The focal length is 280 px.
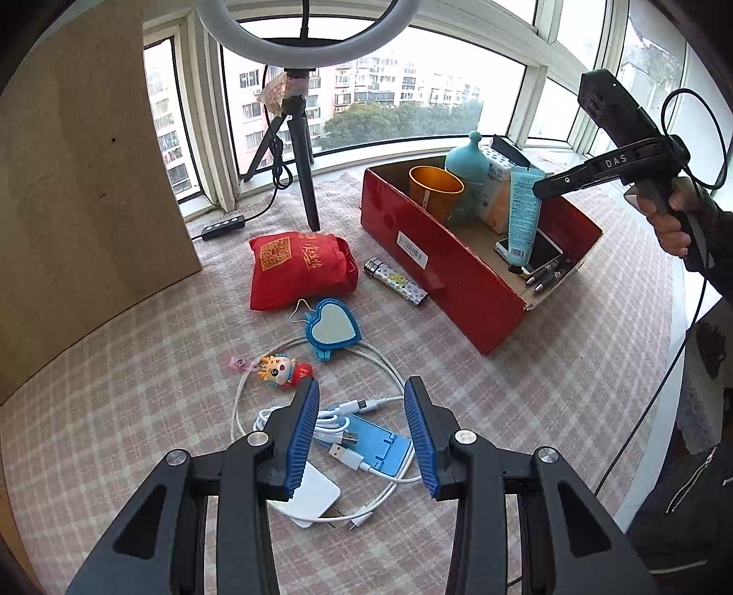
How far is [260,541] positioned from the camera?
43mm

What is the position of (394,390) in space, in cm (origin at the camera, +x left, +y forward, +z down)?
(-3.0, 25.5, 7.5)

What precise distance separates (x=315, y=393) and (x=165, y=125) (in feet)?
1.451

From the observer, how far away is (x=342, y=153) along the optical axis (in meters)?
0.498

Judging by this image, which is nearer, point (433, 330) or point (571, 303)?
point (433, 330)

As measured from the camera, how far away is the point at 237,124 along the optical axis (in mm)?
346

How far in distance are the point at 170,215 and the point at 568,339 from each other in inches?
20.56

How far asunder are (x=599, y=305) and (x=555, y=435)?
259 mm

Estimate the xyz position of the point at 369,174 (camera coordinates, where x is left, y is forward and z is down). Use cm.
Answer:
(-0.9, 31.3, -16.5)

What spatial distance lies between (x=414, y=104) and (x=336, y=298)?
50.3 centimetres

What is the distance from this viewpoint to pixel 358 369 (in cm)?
26.5

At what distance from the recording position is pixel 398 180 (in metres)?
0.357

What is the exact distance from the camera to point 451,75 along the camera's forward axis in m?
0.466

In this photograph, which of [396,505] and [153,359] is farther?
[153,359]

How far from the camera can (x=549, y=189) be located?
20.4cm

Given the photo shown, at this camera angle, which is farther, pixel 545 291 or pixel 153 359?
pixel 545 291

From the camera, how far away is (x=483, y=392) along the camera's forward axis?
25.6 cm
